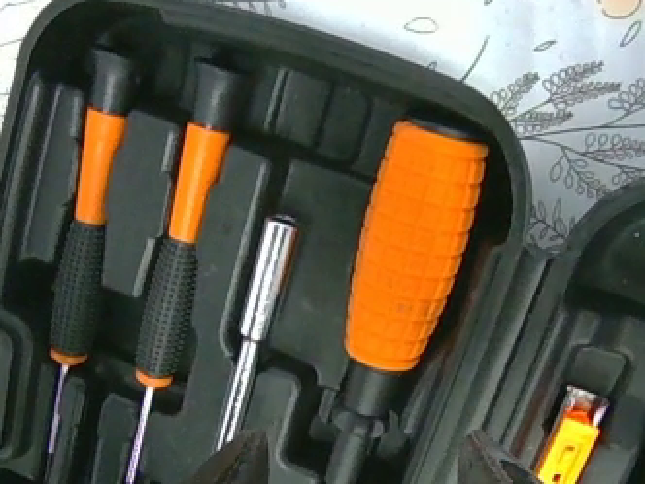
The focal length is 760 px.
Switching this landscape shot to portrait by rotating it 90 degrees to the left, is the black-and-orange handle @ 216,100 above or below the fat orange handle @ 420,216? below
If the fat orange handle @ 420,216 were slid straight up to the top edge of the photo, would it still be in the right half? yes
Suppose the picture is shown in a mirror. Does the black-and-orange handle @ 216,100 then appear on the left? no
